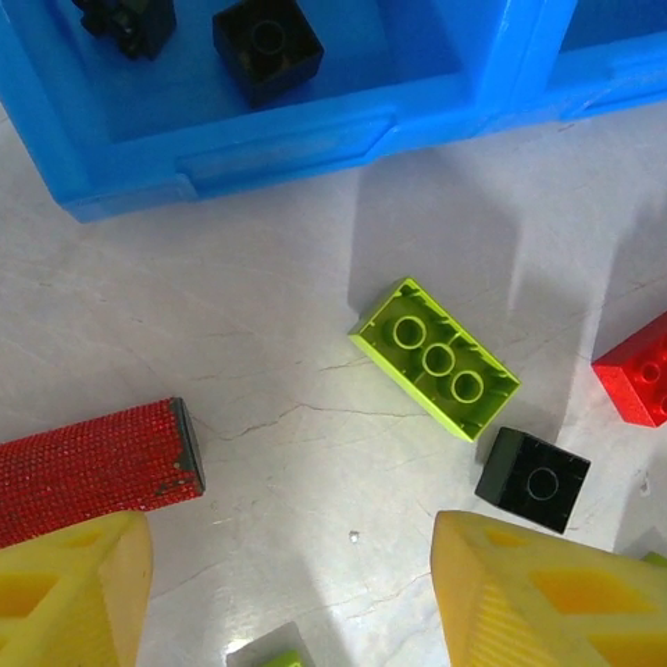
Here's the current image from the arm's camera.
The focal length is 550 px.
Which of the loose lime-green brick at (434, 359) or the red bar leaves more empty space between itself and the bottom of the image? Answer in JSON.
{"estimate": "the loose lime-green brick"}

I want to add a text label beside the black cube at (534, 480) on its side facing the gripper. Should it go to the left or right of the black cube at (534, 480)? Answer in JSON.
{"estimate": "left"}

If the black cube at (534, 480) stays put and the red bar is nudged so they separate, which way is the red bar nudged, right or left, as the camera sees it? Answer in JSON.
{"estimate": "left"}

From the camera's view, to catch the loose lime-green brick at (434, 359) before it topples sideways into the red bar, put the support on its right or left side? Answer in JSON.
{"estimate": "left"}

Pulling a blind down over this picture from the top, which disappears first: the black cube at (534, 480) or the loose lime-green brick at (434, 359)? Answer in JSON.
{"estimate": "the loose lime-green brick"}

